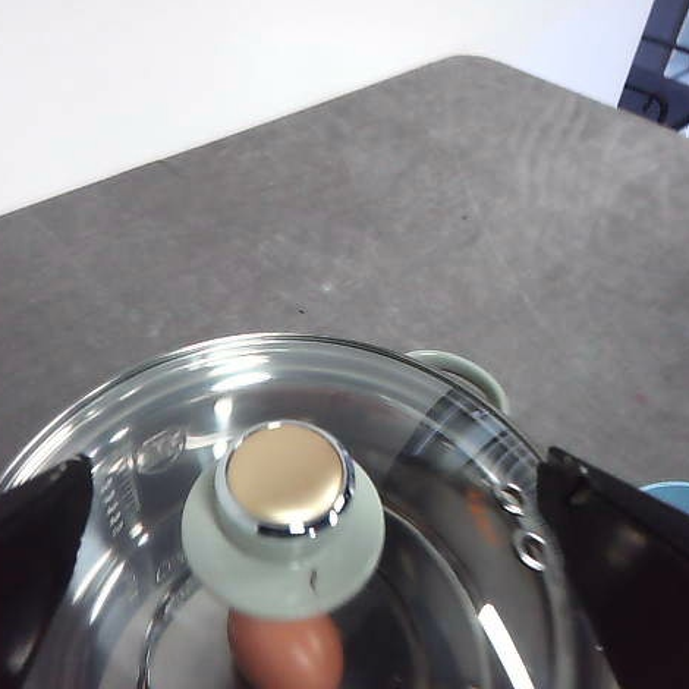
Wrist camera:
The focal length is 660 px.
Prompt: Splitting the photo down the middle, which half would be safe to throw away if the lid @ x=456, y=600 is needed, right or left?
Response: left

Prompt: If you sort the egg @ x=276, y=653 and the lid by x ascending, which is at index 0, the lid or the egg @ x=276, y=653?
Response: the egg

